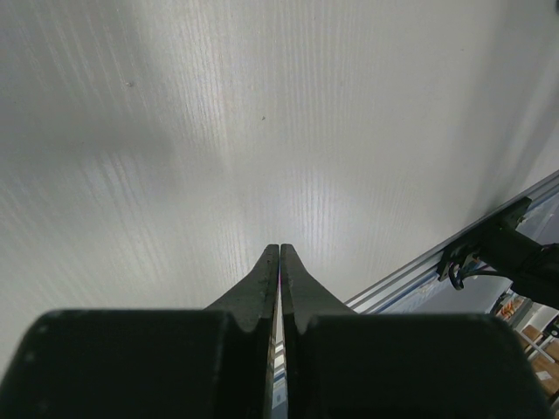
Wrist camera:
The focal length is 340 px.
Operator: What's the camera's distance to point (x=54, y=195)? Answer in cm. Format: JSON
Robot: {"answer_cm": 14}
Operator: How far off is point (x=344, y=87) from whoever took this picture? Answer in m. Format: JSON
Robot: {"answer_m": 0.20}
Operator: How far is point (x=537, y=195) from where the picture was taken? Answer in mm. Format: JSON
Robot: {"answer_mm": 562}
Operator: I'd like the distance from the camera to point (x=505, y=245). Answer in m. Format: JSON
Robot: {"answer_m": 0.46}
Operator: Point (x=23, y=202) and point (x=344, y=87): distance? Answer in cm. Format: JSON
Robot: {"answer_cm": 17}
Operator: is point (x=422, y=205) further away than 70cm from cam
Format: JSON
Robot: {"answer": false}
